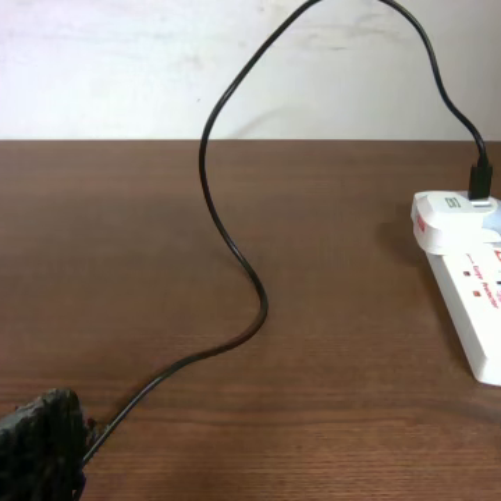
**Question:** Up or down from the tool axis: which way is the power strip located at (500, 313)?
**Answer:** down

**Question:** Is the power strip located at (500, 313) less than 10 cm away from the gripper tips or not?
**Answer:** no

